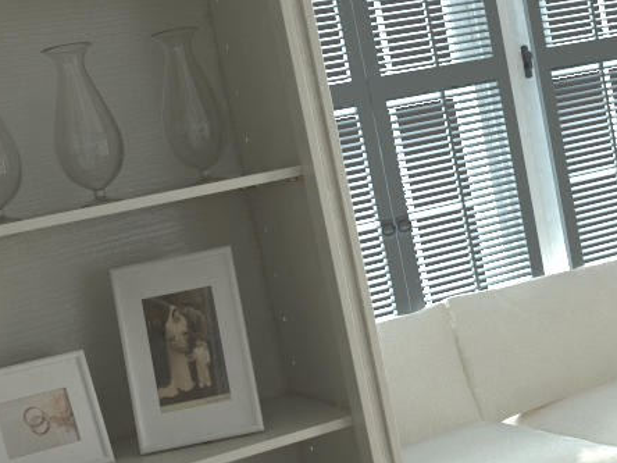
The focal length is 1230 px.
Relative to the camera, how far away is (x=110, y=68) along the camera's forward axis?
7.15 ft

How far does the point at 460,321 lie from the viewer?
3247 millimetres

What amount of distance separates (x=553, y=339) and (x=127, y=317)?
157cm

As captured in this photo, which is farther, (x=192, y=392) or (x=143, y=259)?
(x=143, y=259)

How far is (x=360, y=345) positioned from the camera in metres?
1.93

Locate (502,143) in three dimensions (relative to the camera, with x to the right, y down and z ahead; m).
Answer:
(0.54, -0.24, 3.46)

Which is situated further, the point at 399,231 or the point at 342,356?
the point at 399,231

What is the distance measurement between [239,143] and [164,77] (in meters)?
0.24

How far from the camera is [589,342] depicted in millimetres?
3303

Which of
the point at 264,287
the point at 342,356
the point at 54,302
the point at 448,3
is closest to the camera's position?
the point at 342,356

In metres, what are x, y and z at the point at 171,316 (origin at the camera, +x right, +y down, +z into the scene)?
(-0.22, 0.14, 2.03)

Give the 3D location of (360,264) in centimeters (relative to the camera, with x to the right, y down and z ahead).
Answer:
(8, 5, 193)

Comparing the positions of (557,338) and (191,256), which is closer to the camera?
(191,256)

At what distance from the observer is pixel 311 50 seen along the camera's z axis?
191cm

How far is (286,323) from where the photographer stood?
222 centimetres

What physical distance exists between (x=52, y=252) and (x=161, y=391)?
323 millimetres

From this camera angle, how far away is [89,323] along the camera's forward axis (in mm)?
2152

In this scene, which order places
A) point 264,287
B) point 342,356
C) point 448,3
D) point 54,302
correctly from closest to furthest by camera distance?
point 342,356, point 54,302, point 264,287, point 448,3

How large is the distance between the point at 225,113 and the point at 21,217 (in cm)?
41

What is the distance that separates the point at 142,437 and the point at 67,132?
495mm

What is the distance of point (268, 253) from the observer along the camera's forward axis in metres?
2.23

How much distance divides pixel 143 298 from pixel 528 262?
1.64m

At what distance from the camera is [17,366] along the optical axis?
1977mm
